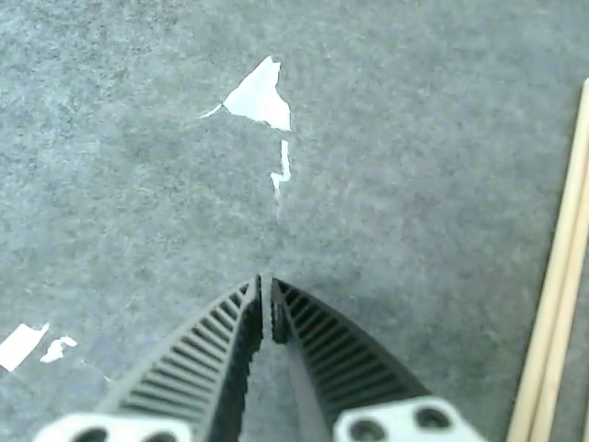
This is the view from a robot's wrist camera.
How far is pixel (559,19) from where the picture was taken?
Estimated at 18.9 centimetres.
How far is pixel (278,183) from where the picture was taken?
Estimated at 16.4 centimetres.
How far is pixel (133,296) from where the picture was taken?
Estimated at 15.1 centimetres.
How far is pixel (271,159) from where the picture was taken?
Estimated at 16.7 centimetres.
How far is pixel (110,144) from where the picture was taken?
Estimated at 16.7 centimetres.
